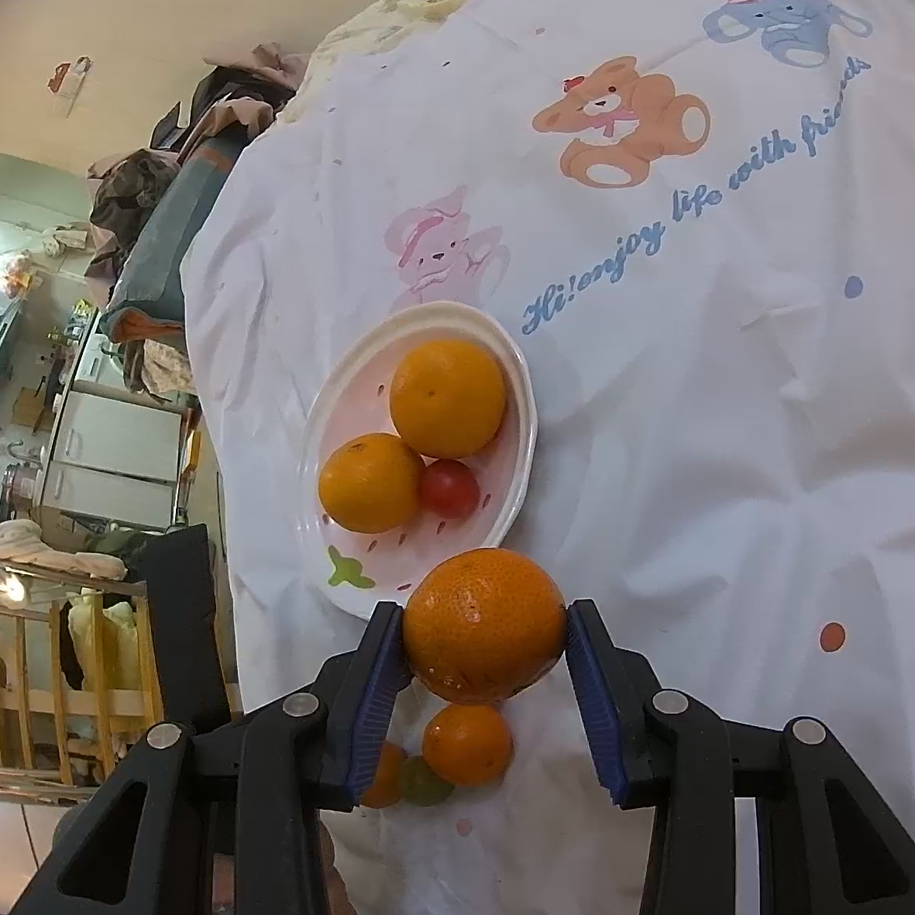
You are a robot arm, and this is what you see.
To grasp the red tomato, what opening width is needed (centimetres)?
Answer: 3.2cm.
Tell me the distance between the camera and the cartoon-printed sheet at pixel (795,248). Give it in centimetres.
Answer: 15.8cm.
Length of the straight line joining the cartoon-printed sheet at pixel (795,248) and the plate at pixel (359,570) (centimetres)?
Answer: 30.3cm.
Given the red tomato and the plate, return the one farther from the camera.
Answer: The plate.
